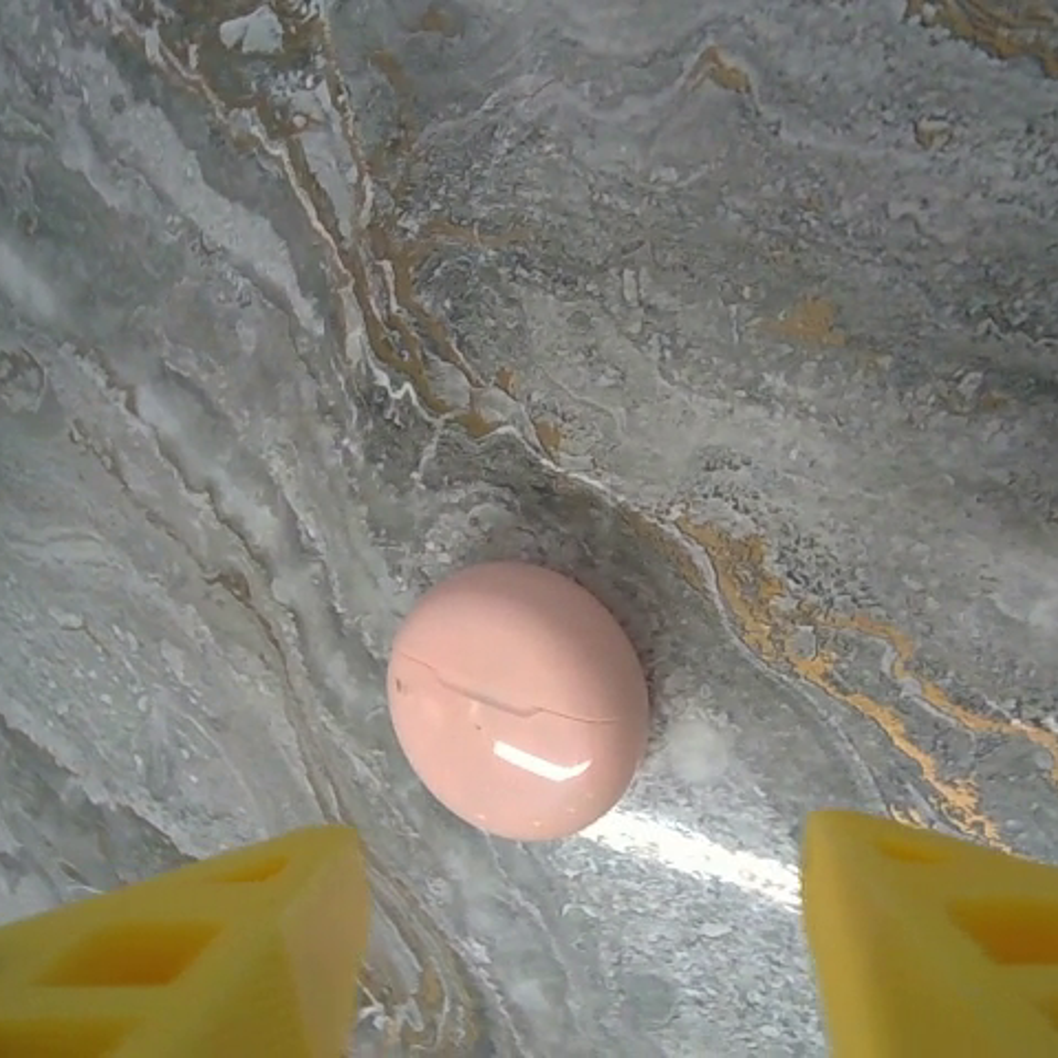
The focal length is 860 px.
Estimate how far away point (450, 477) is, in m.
0.164
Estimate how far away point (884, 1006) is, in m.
0.069
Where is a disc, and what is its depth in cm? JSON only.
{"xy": [519, 699], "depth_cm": 13.8}
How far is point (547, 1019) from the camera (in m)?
0.180
